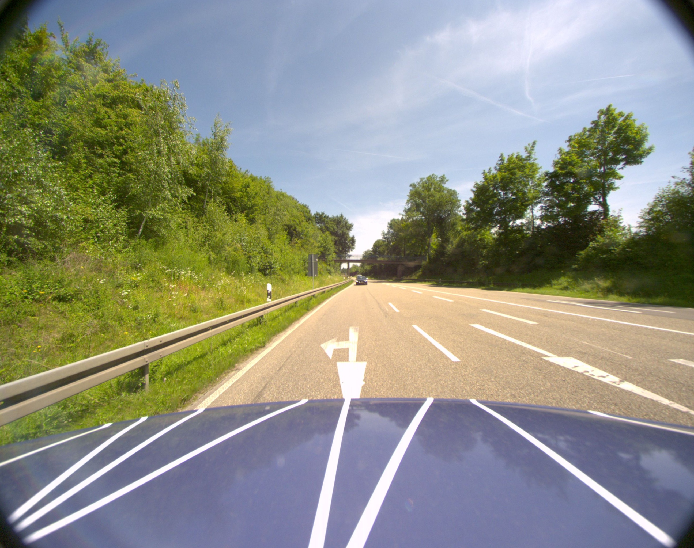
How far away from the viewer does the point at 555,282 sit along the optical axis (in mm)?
20619

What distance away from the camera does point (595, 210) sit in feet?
69.4

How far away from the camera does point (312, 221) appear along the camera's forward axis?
59895mm

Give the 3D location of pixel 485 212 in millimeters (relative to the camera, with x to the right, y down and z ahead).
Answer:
(15286, -7135, 27275)

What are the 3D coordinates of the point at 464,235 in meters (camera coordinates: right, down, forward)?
(18.10, -6.38, 37.88)

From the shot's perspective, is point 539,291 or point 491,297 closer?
point 491,297

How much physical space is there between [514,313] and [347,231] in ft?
222

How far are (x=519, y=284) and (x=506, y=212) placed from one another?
304 inches

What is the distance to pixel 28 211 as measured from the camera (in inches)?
273

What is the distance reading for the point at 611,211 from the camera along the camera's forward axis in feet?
63.4

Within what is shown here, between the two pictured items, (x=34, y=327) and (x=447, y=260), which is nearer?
(x=34, y=327)

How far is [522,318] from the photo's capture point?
333 inches

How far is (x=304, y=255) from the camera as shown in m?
32.9

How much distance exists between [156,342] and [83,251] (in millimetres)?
6104

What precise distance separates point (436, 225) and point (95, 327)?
4832cm

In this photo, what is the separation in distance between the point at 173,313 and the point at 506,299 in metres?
16.3

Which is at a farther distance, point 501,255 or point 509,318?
point 501,255

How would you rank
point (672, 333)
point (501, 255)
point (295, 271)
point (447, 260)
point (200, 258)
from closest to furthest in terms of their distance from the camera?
point (672, 333) < point (200, 258) < point (295, 271) < point (501, 255) < point (447, 260)

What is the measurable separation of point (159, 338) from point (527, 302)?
51.0 feet

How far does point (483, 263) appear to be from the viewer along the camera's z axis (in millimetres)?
33381

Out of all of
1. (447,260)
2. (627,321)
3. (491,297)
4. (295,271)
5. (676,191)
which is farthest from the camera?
(447,260)

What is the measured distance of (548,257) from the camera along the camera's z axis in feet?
79.1

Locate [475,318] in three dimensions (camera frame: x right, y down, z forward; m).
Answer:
(4.55, 1.50, 8.73)
